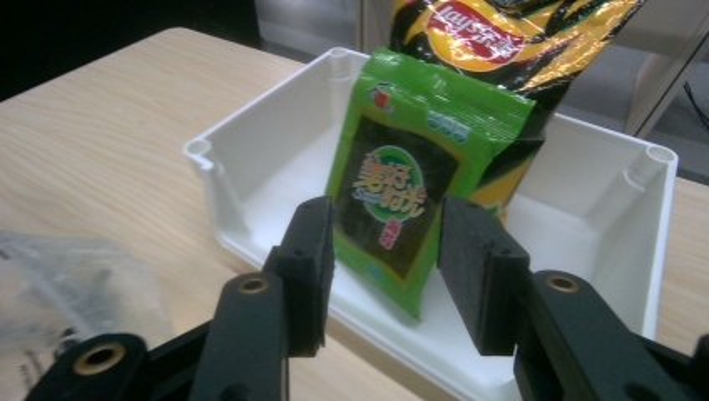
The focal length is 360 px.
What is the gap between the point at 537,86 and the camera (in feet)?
0.662

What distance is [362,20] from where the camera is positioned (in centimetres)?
160.3

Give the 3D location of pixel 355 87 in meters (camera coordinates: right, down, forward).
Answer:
(0.001, -0.075, 0.241)

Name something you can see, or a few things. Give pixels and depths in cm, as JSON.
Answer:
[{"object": "green packet", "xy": [410, 201], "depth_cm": 22.8}]

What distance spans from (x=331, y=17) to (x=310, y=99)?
81.33 inches

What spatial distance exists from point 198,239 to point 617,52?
228.4cm

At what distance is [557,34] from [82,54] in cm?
142.7

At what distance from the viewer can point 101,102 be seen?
0.445 meters

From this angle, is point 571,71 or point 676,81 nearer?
point 571,71

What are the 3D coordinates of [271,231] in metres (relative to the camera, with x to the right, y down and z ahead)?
(-0.069, 0.025, 0.305)

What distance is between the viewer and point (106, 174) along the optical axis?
0.359 meters

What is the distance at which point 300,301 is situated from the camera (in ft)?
0.244

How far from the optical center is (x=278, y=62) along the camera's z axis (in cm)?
50.9

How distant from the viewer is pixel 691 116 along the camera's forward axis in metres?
1.465

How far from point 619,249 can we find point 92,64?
2.131ft

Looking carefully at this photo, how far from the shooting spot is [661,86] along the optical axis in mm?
1232

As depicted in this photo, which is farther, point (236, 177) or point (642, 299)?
point (236, 177)
